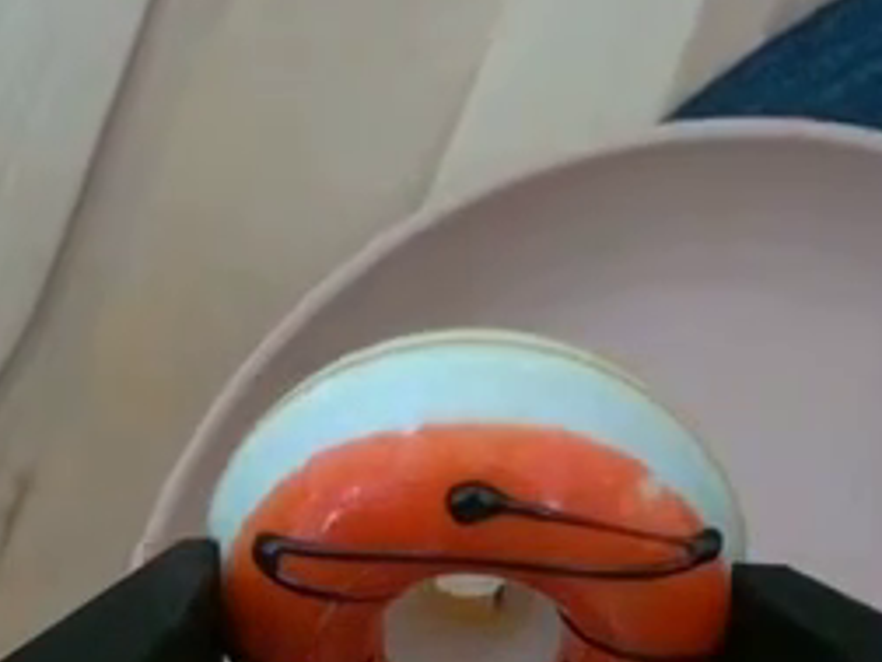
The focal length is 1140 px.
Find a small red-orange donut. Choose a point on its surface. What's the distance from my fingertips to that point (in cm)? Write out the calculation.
Where the fingertips would meet: pixel (482, 598), depth ≈ 11.0 cm
Small red-orange donut: pixel (474, 457), depth ≈ 8.5 cm
Forward = object depth - fingertip depth = 8.5 - 11.0 = -2.5 cm
Right of the fingertips ≈ -0.3 cm
Down from the fingertips ≈ -1.5 cm
Distance = sqrt(forward^2 + right^2 + down^2) = sqrt((-2.5)^2 + (-0.3)^2 + (-1.5)^2) = 2.9 cm
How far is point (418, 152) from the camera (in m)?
0.184
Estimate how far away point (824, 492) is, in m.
0.188
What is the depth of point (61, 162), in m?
0.179
